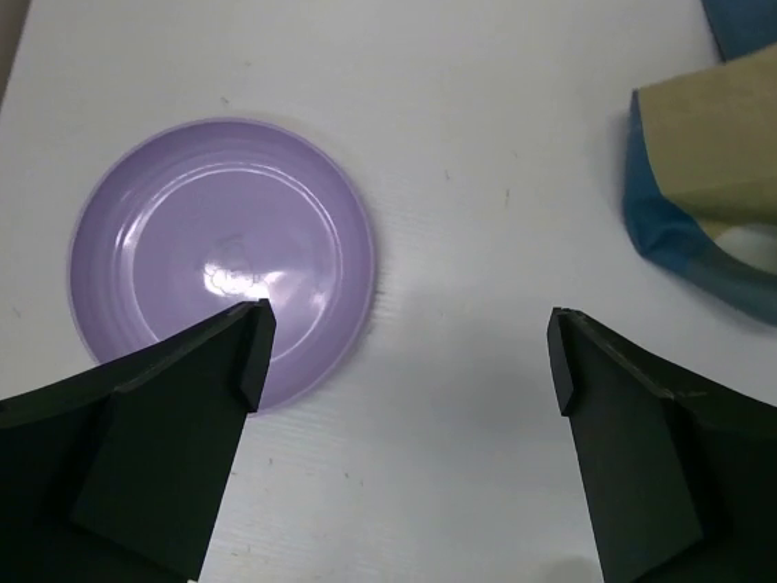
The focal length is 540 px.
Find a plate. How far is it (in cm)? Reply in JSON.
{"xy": [223, 212], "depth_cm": 37.5}
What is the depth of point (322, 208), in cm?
37.8
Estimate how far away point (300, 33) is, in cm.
39.1
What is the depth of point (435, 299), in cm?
37.4
